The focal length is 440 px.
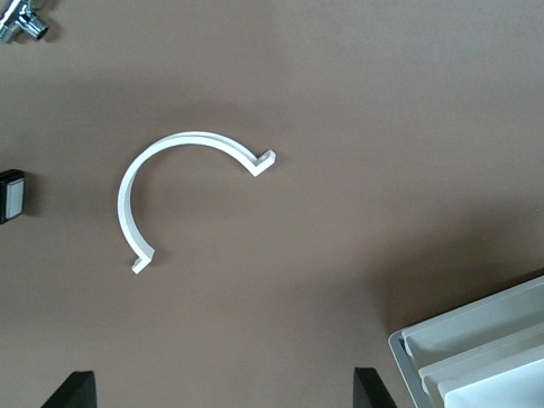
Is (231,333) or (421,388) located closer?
(421,388)

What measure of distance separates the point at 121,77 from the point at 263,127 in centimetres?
14.4

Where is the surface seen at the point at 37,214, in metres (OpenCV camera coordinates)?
(-0.254, 0.012, 0.458)

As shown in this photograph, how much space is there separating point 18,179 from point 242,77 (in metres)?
0.249

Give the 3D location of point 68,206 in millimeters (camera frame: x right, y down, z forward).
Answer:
(-218, 3, 456)

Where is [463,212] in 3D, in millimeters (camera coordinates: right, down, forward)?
(210, 9, 484)

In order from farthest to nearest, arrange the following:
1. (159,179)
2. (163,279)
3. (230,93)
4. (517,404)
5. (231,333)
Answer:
(231,333), (163,279), (159,179), (230,93), (517,404)

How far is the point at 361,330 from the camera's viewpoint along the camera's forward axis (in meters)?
0.534

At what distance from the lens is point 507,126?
1.479 ft

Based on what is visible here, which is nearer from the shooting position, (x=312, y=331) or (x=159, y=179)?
(x=159, y=179)

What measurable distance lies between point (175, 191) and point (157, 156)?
41 millimetres

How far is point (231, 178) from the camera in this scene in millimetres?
455

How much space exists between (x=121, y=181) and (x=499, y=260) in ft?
1.422

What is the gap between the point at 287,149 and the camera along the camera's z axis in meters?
0.447

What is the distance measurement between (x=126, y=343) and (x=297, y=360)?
0.215 meters

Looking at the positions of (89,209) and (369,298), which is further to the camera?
(369,298)

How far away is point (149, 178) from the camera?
1.477 ft

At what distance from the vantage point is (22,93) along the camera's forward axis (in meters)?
0.412

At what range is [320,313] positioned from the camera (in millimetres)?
522

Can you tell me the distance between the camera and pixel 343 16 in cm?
40.4

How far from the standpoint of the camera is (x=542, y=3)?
1.346ft

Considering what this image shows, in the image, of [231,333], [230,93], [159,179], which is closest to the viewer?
[230,93]

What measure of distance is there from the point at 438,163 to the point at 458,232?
0.288 ft
